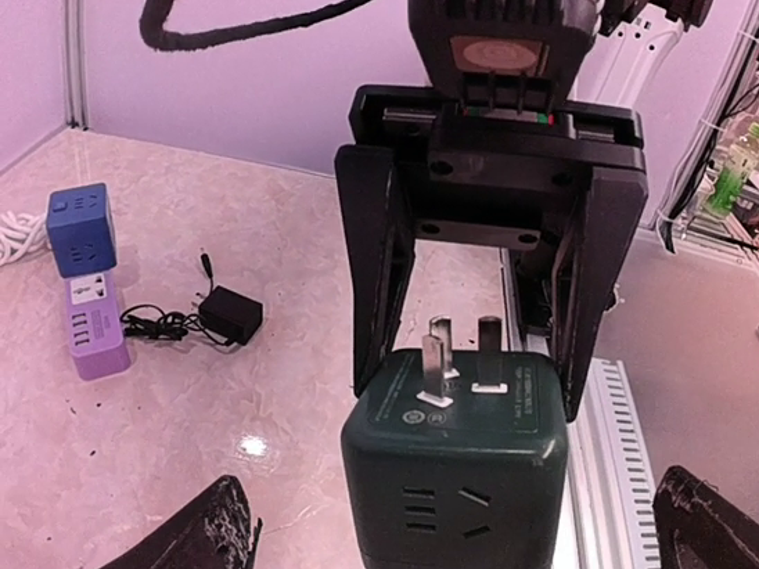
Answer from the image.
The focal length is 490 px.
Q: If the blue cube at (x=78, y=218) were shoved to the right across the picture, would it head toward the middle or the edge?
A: the middle
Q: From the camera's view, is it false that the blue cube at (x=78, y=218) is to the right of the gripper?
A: yes
